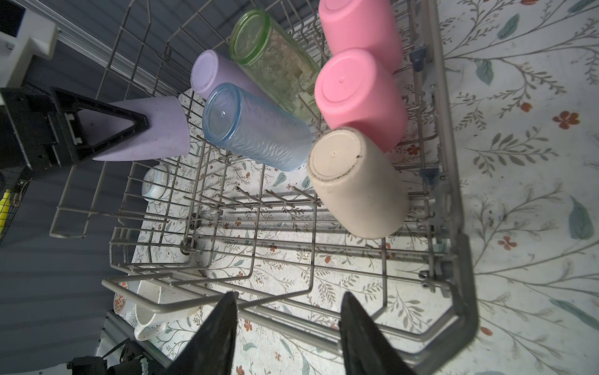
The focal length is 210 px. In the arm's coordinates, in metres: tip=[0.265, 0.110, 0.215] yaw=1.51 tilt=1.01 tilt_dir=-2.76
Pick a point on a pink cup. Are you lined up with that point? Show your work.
Pink cup: at (358, 99)
Going straight down, the gripper lands at: (384, 287)
Error right in the picture ≈ 0.035 m, after correcting for the viewing angle (in raw pixels, the point is left of the landing spot)
Error up in the picture ≈ 0.137 m
Picture right, in the arm's axes = (cos(yaw), sin(yaw)) = (cos(1.51), sin(1.51)) = (0.061, 0.998)
Picture up, in the arm's axes = (-sin(yaw), cos(yaw)) = (-0.998, 0.061)
Move = error right × picture right + error up × picture up = 0.035 × (0.061, 0.998) + 0.137 × (-0.998, 0.061) = (-0.135, 0.043) m
Goal = tip + move = (0.265, 0.110) + (-0.135, 0.043) = (0.130, 0.153) m
Length of the move = √((-0.135)² + 0.043²) = 0.142 m
Lined up (within 0.02 m)? 0.142 ≥ 0.02, so no
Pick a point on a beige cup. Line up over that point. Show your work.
Beige cup: at (354, 177)
Going straight down, the gripper lands at: (384, 287)
Error right in the picture ≈ 0.023 m, after correcting for the viewing angle (in raw pixels, the point is left of the landing spot)
Error up in the picture ≈ 0.073 m
Picture right, in the arm's axes = (cos(yaw), sin(yaw)) = (cos(1.51), sin(1.51)) = (0.061, 0.998)
Picture up, in the arm's axes = (-sin(yaw), cos(yaw)) = (-0.998, 0.061)
Move = error right × picture right + error up × picture up = 0.023 × (0.061, 0.998) + 0.073 × (-0.998, 0.061) = (-0.071, 0.027) m
Goal = tip + move = (0.265, 0.110) + (-0.071, 0.027) = (0.194, 0.137) m
Length of the move = √((-0.071)² + 0.027²) = 0.076 m
Lined up before moving (within 0.02 m)? 0.076 ≥ 0.02, so no
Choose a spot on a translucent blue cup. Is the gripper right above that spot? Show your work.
Translucent blue cup: at (248, 127)
Going straight down, the gripper lands at: (384, 287)
Error right in the picture ≈ -0.080 m
Error up in the picture ≈ 0.152 m
Picture right, in the arm's axes = (cos(yaw), sin(yaw)) = (cos(1.51), sin(1.51)) = (0.061, 0.998)
Picture up, in the arm's axes = (-sin(yaw), cos(yaw)) = (-0.998, 0.061)
Move = error right × picture right + error up × picture up = -0.080 × (0.061, 0.998) + 0.152 × (-0.998, 0.061) = (-0.157, -0.071) m
Goal = tip + move = (0.265, 0.110) + (-0.157, -0.071) = (0.108, 0.039) m
Length of the move = √((-0.157)² + (-0.071)²) = 0.172 m
Lined up (within 0.02 m)? 0.172 ≥ 0.02, so no
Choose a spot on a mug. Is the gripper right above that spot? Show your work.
Mug: at (163, 296)
Going straight down, the gripper lands at: (384, 287)
Error right in the picture ≈ -0.338 m
Error up in the picture ≈ -0.014 m
Picture right, in the arm's axes = (cos(yaw), sin(yaw)) = (cos(1.51), sin(1.51)) = (0.061, 0.998)
Picture up, in the arm's axes = (-sin(yaw), cos(yaw)) = (-0.998, 0.061)
Move = error right × picture right + error up × picture up = -0.338 × (0.061, 0.998) + (-0.014) × (-0.998, 0.061) = (-0.007, -0.338) m
Goal = tip + move = (0.265, 0.110) + (-0.007, -0.338) = (0.258, -0.228) m
Length of the move = √((-0.007)² + (-0.338)²) = 0.338 m
Lined up (within 0.02 m)? 0.338 ≥ 0.02, so no
